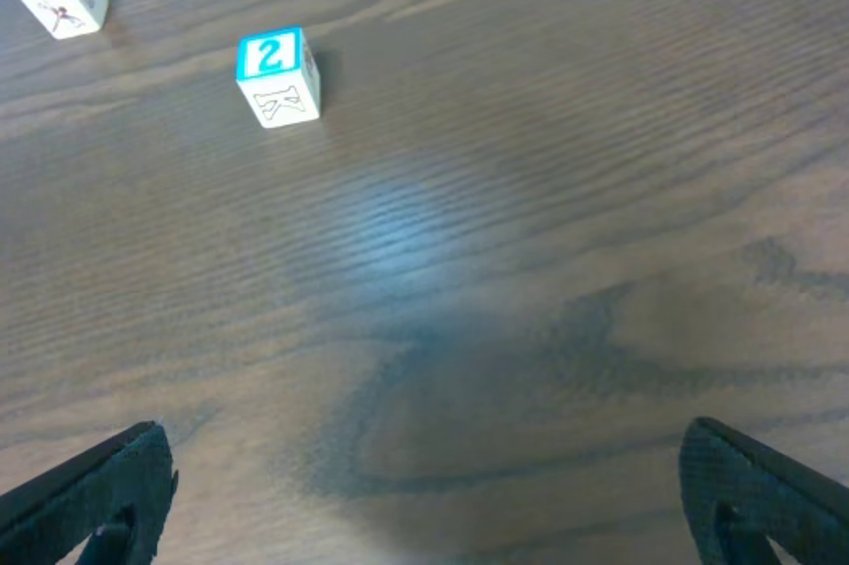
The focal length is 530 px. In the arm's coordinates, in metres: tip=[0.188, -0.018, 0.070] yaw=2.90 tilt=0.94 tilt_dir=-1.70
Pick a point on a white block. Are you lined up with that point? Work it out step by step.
White block: at (68, 5)
Going straight down, the gripper lands at: (458, 506)
Error right in the image ~ -0.211 m
Error up in the image ~ 0.257 m
Image right, in the arm's axes = (cos(yaw), sin(yaw)) = (cos(2.90), sin(2.90)) = (-0.971, 0.239)
Image up, in the arm's axes = (-sin(yaw), cos(yaw)) = (-0.239, -0.971)
Move = error right * image right + error up * image up = -0.211 * (-0.971, 0.239) + 0.257 * (-0.239, -0.971) = (0.143, -0.300) m
Target = tip + move = (0.188, -0.018) + (0.143, -0.300) = (0.331, -0.318) m
Length of the move = sqrt(0.143**2 + (-0.300)**2) = 0.332 m
Lined up (within 0.02 m)? 0.332 >= 0.02, so no
